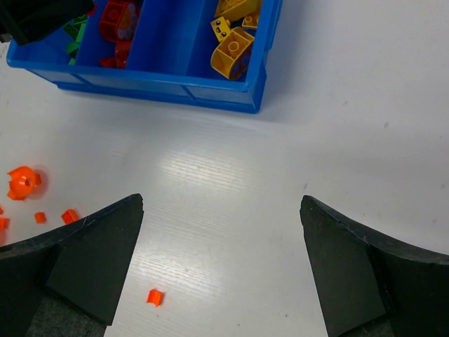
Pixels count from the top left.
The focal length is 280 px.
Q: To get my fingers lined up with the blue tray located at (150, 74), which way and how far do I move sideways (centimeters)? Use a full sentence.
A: The horizontal offset in the image from the tool tip to the blue tray located at (150, 74) is 8.7 centimeters to the left.
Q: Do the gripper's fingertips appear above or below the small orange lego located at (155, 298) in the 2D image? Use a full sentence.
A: The gripper's fingertips appear above the small orange lego located at (155, 298) in the 2D image.
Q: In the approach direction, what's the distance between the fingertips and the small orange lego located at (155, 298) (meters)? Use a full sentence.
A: The gripper's remaining advance to be level with the small orange lego located at (155, 298) is 0.015 meters.
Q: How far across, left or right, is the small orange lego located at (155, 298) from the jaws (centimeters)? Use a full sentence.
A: The lateral shift required before the jaws line up with the small orange lego located at (155, 298) is 9.1 centimeters to the left.
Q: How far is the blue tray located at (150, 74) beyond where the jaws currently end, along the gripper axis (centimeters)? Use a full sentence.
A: Along the tool axis, the blue tray located at (150, 74) sits beyond the tool tip by 20.0 centimeters.
